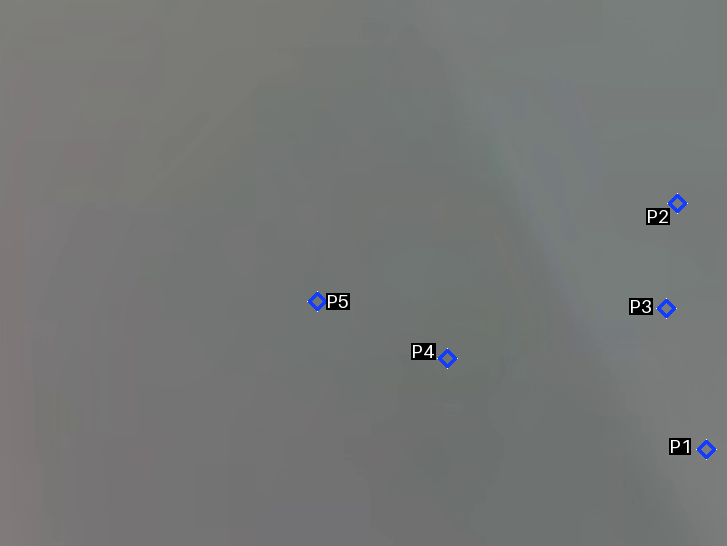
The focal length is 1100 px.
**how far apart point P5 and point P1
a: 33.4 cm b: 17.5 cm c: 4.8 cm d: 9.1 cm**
b: 17.5 cm

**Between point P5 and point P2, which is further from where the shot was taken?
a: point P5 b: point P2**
b: point P2

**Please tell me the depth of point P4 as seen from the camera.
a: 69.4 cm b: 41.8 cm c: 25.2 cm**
b: 41.8 cm

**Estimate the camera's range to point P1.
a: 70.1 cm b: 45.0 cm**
b: 45.0 cm

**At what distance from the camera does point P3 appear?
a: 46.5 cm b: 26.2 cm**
a: 46.5 cm

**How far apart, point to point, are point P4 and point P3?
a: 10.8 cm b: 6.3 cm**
a: 10.8 cm

